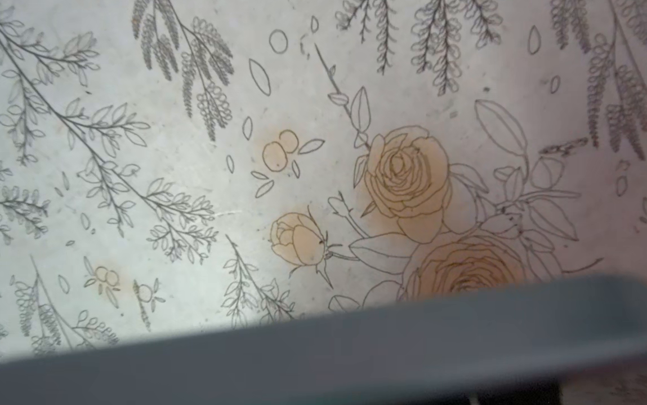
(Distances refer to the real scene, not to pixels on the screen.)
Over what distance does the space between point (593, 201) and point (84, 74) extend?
0.17 metres

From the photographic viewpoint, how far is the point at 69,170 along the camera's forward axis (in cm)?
13.1

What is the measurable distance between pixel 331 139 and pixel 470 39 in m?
0.05

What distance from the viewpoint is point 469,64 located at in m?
0.12

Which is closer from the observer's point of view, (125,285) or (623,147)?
(623,147)

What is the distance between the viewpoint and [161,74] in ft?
0.41

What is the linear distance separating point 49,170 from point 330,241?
0.10m

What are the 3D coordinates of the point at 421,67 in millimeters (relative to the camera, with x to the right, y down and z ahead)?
(29, -37, 117)

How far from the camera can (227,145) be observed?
0.409ft

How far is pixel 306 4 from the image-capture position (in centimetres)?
11.9

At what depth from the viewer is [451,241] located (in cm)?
11.9

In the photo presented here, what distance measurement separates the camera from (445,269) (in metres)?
0.12

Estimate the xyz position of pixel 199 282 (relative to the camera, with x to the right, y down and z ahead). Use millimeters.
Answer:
(-43, 26, 129)

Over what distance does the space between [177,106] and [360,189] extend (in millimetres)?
64

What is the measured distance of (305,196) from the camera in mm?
123
